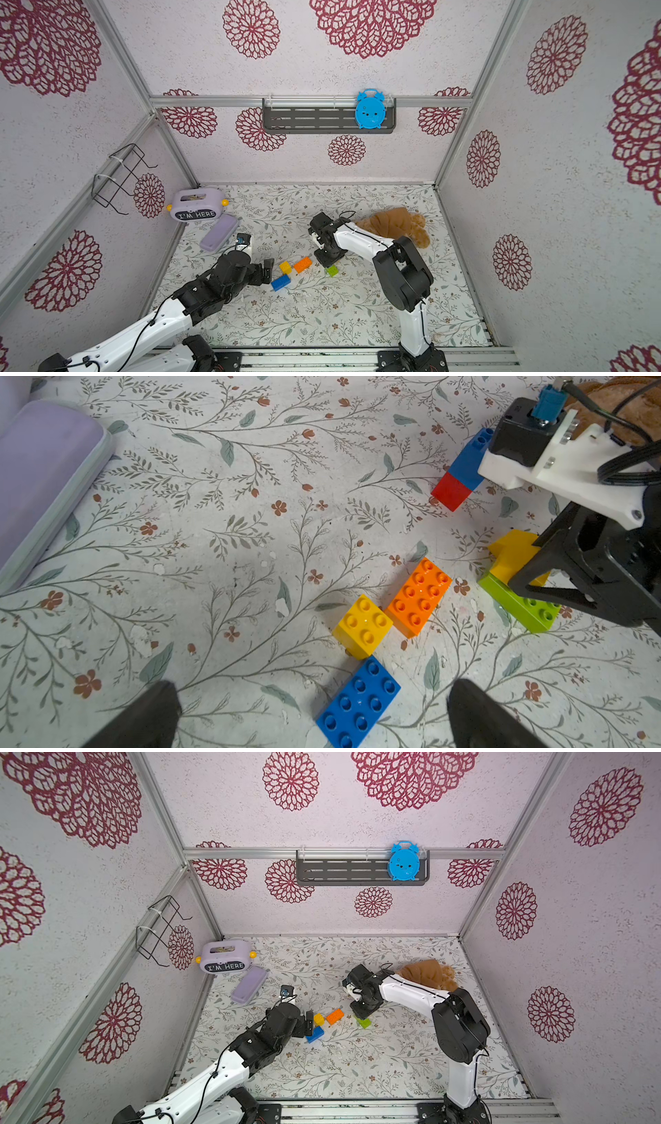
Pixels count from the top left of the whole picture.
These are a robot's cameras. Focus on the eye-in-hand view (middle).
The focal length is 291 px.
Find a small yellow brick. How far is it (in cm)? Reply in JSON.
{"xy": [362, 626], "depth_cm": 22.0}
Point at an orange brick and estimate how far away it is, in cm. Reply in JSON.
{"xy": [417, 597], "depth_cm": 25.4}
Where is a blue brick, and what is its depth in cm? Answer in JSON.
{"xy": [357, 707], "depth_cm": 21.4}
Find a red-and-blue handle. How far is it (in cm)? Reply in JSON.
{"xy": [463, 475], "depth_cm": 28.7}
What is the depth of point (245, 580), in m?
0.265
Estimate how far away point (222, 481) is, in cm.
30.8
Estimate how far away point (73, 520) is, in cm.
27.5
